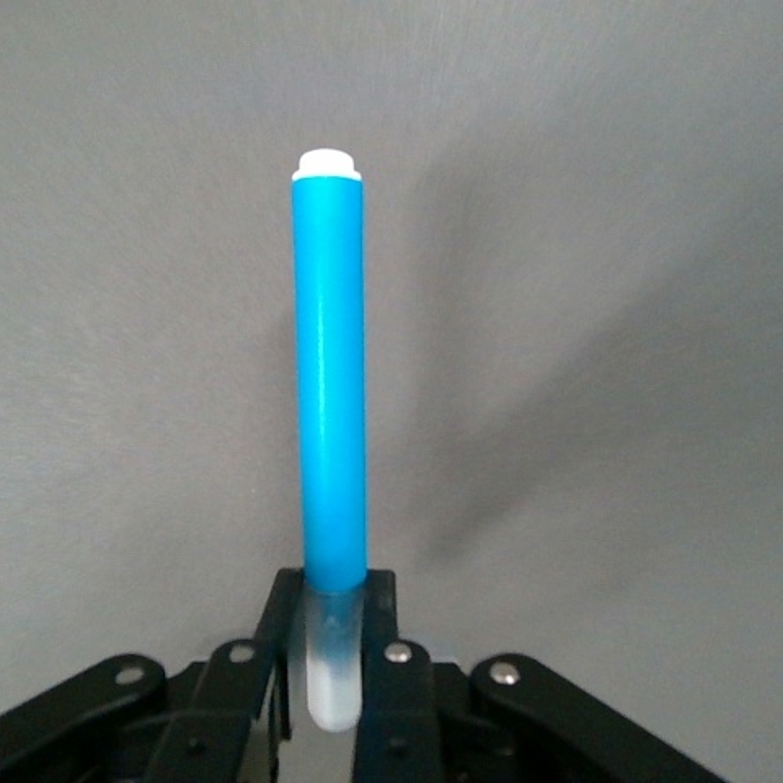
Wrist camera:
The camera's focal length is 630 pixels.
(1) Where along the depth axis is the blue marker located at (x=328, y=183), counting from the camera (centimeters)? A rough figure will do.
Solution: 13 cm.
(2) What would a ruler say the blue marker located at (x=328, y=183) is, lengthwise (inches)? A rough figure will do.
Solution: 4 in.
